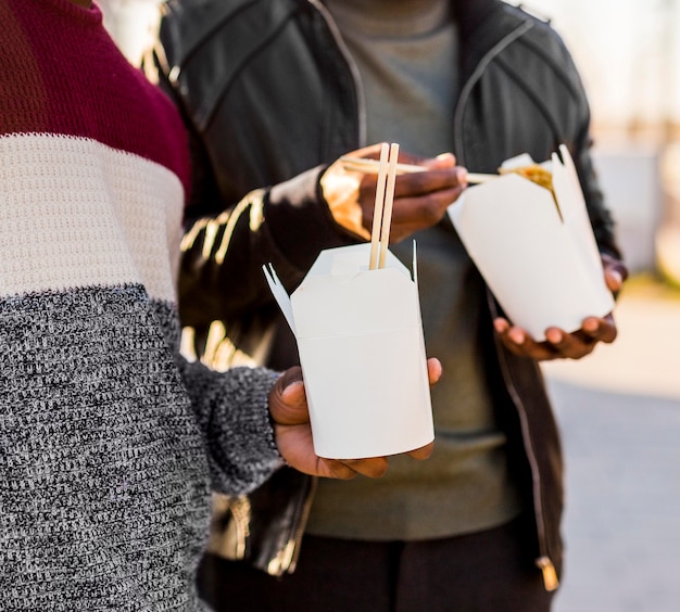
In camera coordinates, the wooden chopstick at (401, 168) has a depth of 1.16 metres.
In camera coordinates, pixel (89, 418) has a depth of 0.98 metres.
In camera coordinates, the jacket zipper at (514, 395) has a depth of 1.41 metres.
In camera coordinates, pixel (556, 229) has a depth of 1.28 metres.
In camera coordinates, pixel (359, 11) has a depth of 1.46 metres.
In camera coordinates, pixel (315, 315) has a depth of 1.02 metres.
